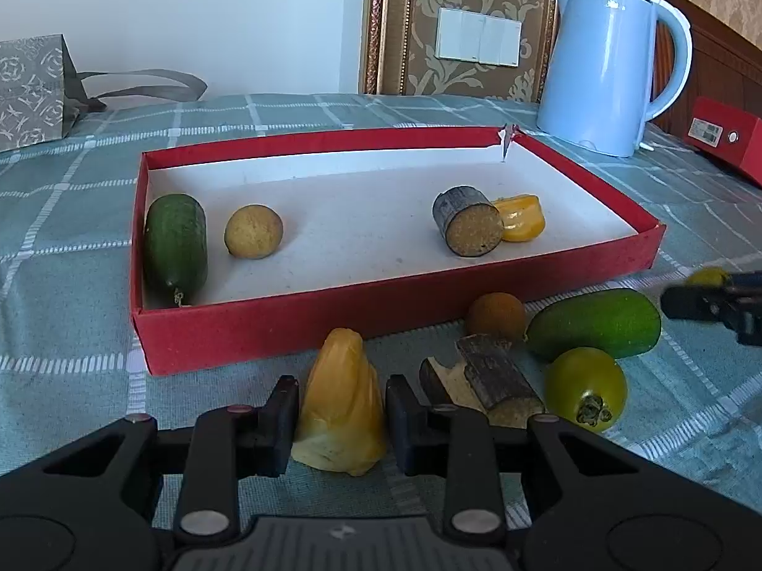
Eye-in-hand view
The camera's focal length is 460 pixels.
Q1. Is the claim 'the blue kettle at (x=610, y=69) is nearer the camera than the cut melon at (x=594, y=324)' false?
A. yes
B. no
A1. A. yes

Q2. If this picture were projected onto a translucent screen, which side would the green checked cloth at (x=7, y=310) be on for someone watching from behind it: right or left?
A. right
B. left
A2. A. right

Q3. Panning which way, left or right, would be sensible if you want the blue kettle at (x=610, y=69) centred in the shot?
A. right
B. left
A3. A. right

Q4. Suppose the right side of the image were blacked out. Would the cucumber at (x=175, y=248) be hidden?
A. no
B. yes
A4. A. no

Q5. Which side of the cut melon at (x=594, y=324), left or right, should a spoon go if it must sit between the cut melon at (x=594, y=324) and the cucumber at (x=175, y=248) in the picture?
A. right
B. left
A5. B. left

